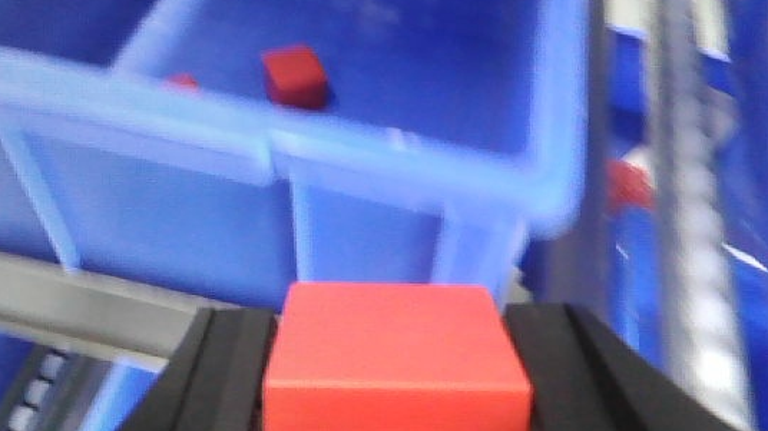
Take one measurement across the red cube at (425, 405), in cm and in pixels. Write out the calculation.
True size: about 3.4 cm
Opposite edges: (262, 405), (530, 405)
Apparent size = 530 - 262 = 268 px
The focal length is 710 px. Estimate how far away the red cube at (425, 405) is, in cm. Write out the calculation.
Depth = focal length * true size / apparent size = 710 * 3.4 / 268 = 9.0 cm
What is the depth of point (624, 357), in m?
0.095
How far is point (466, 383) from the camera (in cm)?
8.9
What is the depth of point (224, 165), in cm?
29.3
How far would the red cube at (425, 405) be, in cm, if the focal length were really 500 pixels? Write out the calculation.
Depth = focal length * true size / apparent size = 500 * 3.4 / 268 = 6.3 cm
